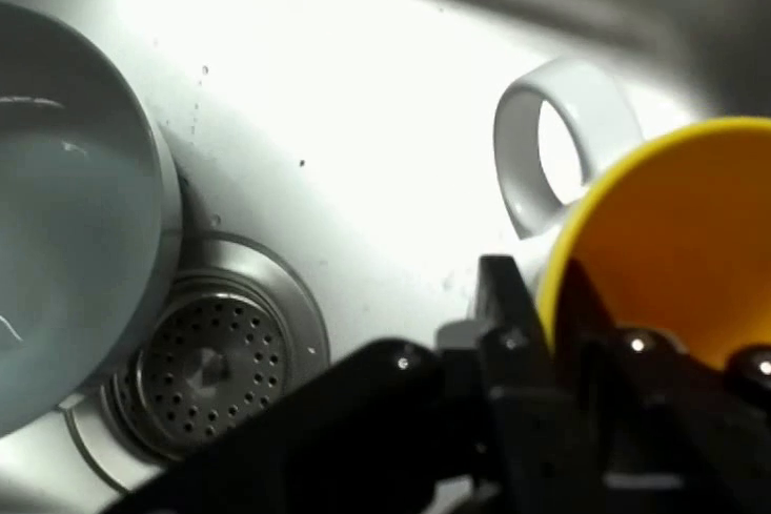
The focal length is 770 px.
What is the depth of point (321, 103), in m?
0.355
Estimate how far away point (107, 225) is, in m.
0.349
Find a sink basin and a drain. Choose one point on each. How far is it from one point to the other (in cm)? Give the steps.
Sink basin: pixel (321, 0), depth: about 36.1 cm
Drain: pixel (237, 347), depth: about 34.3 cm
Difference in the image plane: about 16.4 cm
Depth difference = 36.1 - 34.3 = 1.8 cm
Straight-line distance = sqrt(difference in the image plane^2 + depth difference^2) = sqrt(16.4^2 + 1.8^2) = 16.5 cm
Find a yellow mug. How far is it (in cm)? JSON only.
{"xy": [746, 239], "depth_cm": 18.3}
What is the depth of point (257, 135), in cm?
35.7
